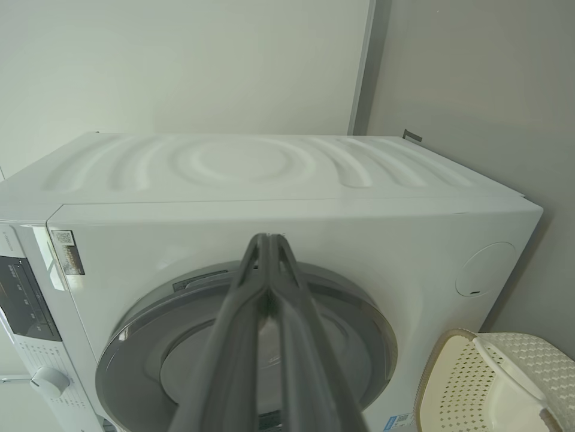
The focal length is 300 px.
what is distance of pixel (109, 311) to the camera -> 13.7 in or so.
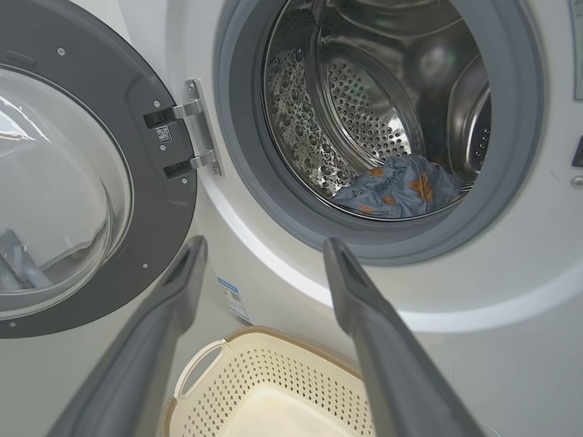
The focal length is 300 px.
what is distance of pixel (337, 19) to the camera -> 21.4 in or so.
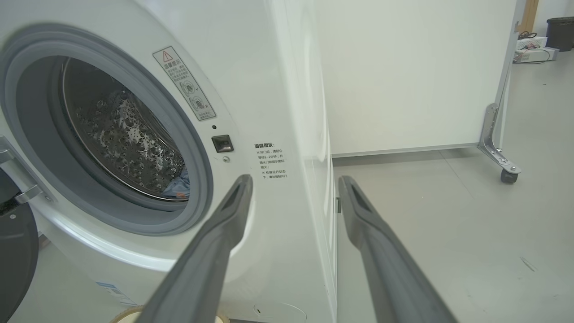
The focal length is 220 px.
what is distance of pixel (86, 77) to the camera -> 15.5 in or so.
